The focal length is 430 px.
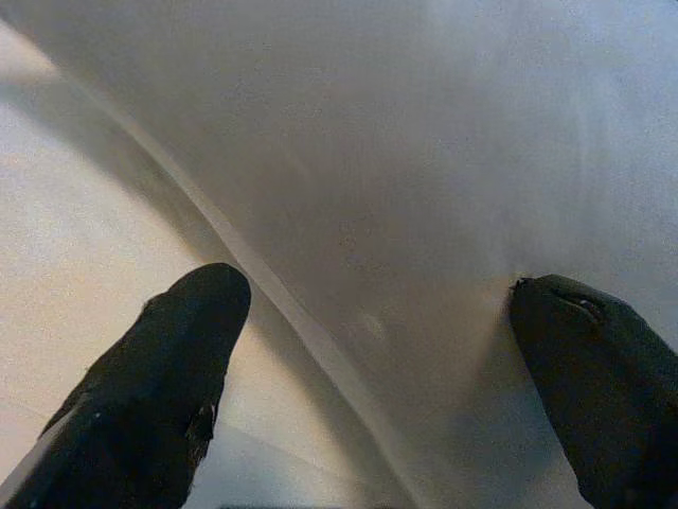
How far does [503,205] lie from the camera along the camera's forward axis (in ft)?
0.339

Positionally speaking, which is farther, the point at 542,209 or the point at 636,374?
the point at 542,209

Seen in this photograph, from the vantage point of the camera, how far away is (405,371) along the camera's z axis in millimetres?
104

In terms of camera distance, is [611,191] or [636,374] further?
[611,191]

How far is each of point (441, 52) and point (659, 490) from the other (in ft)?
0.297

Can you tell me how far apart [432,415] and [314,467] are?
74 millimetres

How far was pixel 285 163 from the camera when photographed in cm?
11.0

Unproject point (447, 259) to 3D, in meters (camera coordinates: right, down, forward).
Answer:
(0.026, 0.001, 0.106)

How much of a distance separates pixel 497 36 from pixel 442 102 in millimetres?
19

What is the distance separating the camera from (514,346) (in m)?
0.100

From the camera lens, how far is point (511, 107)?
100mm

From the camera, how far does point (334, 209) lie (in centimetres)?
10.7

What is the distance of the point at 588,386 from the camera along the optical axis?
0.239 feet

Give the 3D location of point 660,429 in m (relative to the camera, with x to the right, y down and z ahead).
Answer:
(0.044, 0.024, 0.060)

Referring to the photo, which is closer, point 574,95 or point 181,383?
point 181,383

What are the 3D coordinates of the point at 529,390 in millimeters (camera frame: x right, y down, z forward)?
(43, 31, 100)

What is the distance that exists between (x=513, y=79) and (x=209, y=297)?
8.3 centimetres

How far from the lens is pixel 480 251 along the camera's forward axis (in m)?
0.104

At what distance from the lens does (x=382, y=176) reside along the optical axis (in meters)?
0.103

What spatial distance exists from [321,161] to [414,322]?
4.5 centimetres

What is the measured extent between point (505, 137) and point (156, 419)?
0.092m
